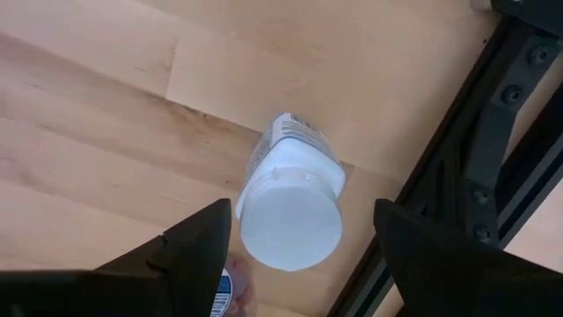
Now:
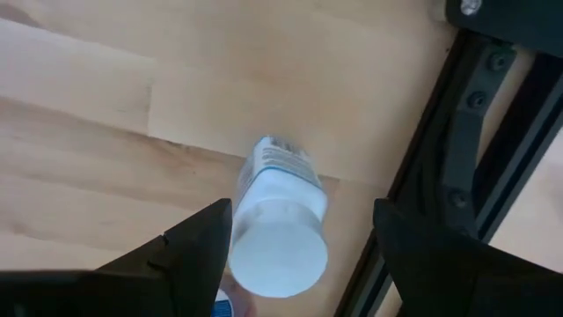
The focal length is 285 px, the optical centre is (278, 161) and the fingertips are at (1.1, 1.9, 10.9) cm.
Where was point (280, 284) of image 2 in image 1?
[290, 256]
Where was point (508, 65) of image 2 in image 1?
[551, 60]
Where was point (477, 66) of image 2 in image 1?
[516, 58]
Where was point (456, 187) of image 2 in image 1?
[479, 183]
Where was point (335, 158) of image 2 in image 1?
[352, 144]
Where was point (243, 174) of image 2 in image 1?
[259, 146]
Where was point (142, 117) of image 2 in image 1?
[163, 79]
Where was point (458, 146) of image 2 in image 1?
[487, 140]
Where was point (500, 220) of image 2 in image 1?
[525, 219]
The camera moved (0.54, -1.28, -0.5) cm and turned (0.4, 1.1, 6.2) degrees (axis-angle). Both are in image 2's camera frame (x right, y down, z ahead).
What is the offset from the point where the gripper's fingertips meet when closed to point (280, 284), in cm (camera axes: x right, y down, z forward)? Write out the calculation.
Same point in image 1: (290, 256)
Lens distortion: small
Without the rotation = (290, 256) rotated by (-0.4, -1.1, -6.2) degrees = (295, 257)
Shift in y = 257 − 284 = -27 px
Pixels from centre = 257 − 161 = 96 px
Depth = (focal length × move down − pixels from centre × move ahead) ÷ shift = (285 × (-1.28) − 96 × (-0.5)) ÷ (-27) = (-364.8 − (-48)) ÷ (-27) = -316.8 ÷ (-27) = 11.7 cm
Right of the camera = (x − centre x) × depth ÷ focal length = (280 − 278) × 11.7 ÷ 285 = 0.1 cm
Down from the camera = (y − centre y) × depth ÷ focal length = (284 − 161) × 11.7 ÷ 285 = 5.0 cm
Offset = (right, down, depth) − fingertips = (0.1, 5.0, 11.7) − (1.1, 1.9, 10.9) = (-1.0, 3.1, 0.8) cm
Is that point where the fingertips would close? no
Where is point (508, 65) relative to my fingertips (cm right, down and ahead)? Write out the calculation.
Same point in image 1: (551, 60)
Lens distortion: small
Without the rotation = (551, 60) rotated by (-0.4, -1.1, -6.2) degrees = (528, 36)
Shift in y = 36 − 65 = -29 px
Pixels from centre = 36 − 161 = -125 px
Depth = (focal length × move down − pixels from centre × move ahead) ÷ shift = (285 × (-1.28) − (-125) × (-0.5)) ÷ (-29) = (-364.8 − 62.5) ÷ (-29) = -427.3 ÷ (-29) = 14.7 cm
Right of the camera ≈ 12.0 cm
Down from the camera ≈ -5.0 cm
Offset = (right, down, depth) − fingertips = (12.0, -5.0, 14.7) − (1.1, 1.9, 10.9) = (10.9, -6.9, 3.8) cm
Is that point where the fingertips would close? no
